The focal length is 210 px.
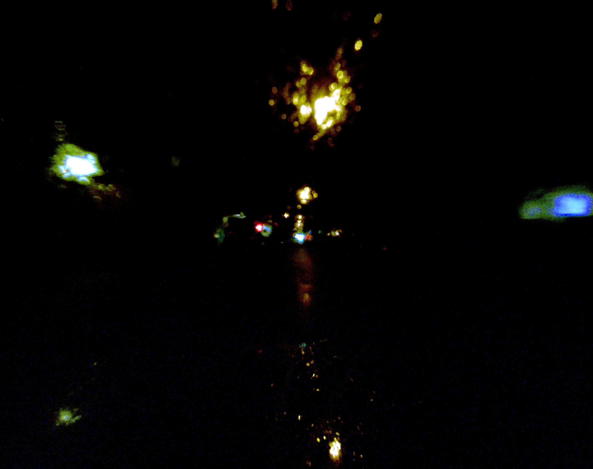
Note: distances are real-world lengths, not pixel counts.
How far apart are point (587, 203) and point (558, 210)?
0.82m

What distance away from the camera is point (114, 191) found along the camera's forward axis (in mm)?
17555

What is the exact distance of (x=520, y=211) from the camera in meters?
8.46

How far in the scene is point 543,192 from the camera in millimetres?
7691

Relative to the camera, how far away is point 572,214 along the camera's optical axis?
24.6 feet

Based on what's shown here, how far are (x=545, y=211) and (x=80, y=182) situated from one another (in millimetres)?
36541

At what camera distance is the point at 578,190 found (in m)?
6.91

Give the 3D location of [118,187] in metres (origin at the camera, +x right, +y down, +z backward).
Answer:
(-15.10, -4.11, -17.54)

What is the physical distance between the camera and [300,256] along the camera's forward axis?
1562 centimetres

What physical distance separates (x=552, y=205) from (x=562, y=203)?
292 mm

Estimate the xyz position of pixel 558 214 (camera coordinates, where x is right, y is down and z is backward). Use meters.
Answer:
(9.88, -0.86, -7.88)

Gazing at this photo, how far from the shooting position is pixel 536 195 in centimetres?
824

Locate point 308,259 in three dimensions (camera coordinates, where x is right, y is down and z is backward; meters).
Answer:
(0.68, 1.50, -13.66)

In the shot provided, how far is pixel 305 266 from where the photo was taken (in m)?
10.7

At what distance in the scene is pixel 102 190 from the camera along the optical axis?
57.6 ft
